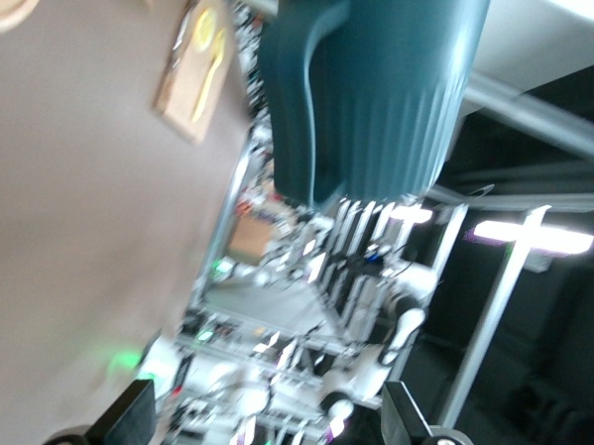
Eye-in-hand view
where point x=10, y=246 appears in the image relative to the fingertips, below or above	above
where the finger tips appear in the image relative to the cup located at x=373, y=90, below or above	below
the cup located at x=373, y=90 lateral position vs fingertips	right 4 cm
